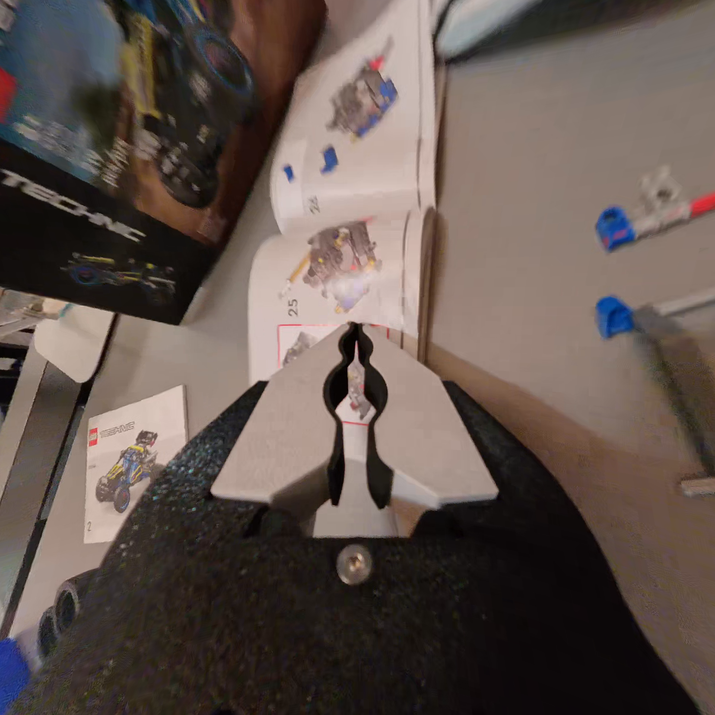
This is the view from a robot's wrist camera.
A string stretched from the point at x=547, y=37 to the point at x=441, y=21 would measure 5.3 centimetres.
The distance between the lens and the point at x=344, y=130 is 18.4 centimetres.
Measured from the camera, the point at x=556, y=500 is 6.4 centimetres away.
